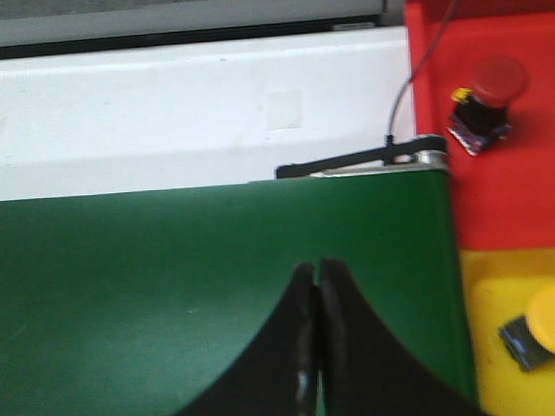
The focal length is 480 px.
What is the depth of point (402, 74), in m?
0.423
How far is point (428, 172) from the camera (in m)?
0.295
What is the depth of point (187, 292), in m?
0.281
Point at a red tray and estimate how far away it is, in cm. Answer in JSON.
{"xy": [553, 185], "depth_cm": 35.1}
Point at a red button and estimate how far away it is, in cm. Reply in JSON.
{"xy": [499, 78], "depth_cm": 31.4}
